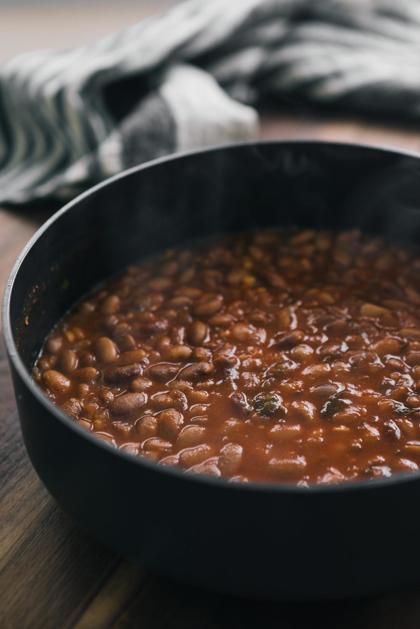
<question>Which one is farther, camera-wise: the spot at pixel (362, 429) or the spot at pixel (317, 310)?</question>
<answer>spot at pixel (317, 310)</answer>
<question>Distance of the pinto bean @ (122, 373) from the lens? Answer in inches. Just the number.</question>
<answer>14.3</answer>
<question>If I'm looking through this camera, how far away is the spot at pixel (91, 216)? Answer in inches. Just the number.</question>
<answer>15.2</answer>
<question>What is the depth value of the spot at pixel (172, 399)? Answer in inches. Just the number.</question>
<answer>13.9</answer>
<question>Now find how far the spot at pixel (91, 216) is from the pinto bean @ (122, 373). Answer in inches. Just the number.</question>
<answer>2.4</answer>
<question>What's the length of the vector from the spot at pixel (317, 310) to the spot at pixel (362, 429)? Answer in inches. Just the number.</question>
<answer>2.7</answer>
